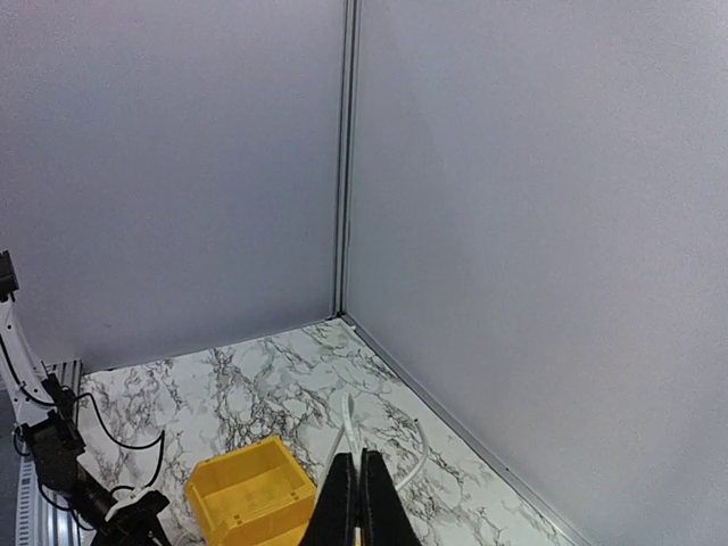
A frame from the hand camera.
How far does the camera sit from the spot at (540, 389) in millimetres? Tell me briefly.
Approximately 554 mm.

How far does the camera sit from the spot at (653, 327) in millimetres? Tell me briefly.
Approximately 381 mm.

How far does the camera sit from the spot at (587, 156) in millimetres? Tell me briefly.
Approximately 431 mm.

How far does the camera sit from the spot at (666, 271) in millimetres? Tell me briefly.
Approximately 359 mm.

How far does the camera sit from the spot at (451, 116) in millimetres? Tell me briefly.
Approximately 634 mm.

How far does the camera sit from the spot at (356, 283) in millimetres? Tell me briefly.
Approximately 1037 mm.

